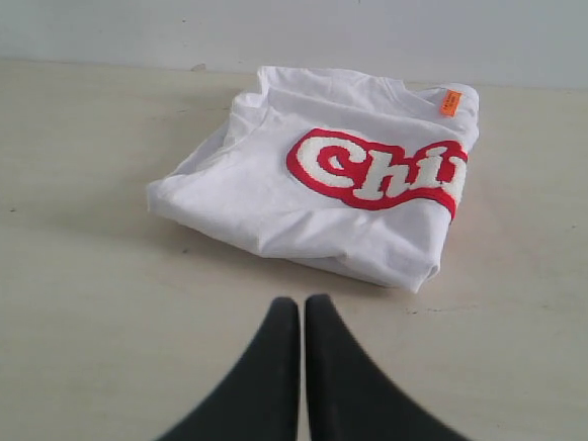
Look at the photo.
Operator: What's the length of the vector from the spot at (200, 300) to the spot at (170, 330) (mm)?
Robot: around 30 mm
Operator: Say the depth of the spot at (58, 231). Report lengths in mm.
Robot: around 410 mm
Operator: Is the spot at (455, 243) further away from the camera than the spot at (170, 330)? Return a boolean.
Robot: true
